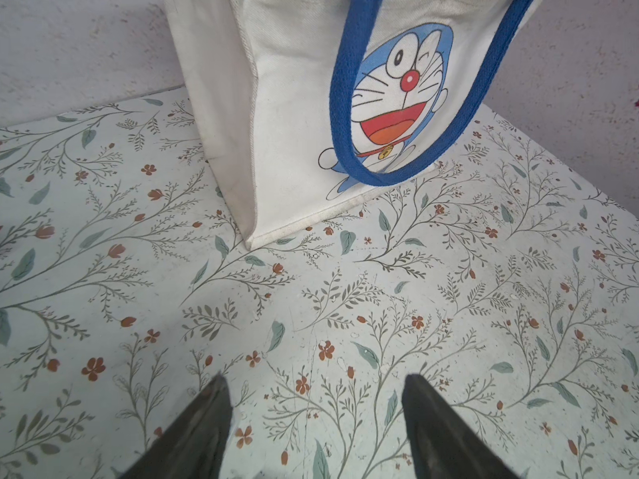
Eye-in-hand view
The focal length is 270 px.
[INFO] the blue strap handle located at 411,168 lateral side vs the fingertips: right
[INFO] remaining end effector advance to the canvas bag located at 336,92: 132 millimetres
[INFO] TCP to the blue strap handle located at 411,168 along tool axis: 221 millimetres
